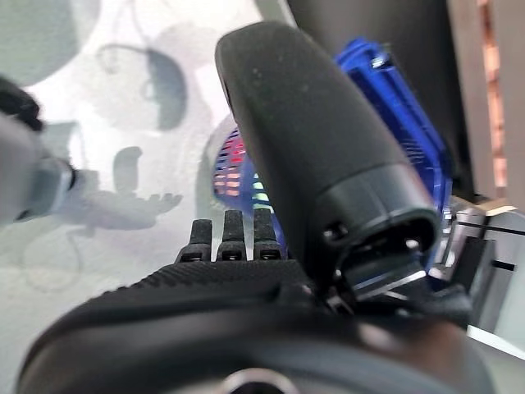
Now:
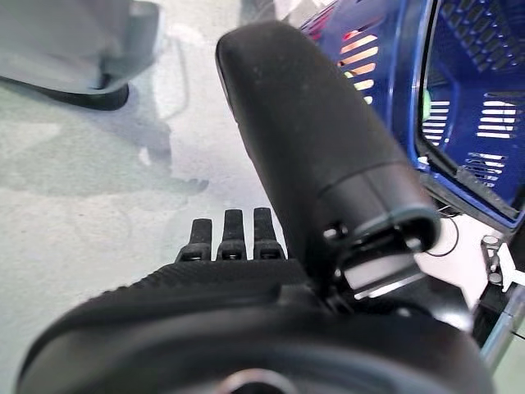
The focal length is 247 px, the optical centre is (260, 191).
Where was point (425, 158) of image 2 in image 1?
hidden
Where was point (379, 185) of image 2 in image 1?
on the gripper
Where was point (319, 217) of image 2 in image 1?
on the gripper
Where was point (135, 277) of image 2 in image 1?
hidden
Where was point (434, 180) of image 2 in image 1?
hidden
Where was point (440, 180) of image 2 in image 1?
hidden
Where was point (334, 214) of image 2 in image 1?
on the gripper
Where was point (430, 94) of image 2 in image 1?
hidden
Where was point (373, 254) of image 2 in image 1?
on the gripper
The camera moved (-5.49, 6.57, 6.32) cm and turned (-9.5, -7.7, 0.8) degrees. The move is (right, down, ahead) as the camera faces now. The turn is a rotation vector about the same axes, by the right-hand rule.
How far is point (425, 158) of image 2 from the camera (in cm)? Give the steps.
Same point in image 1: hidden, so can't triangulate
Estimated depth ≈ 24.3 cm
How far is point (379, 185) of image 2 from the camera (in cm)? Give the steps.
Same point in image 1: it moves with the camera, so can't triangulate
Estimated depth ≈ 5.2 cm
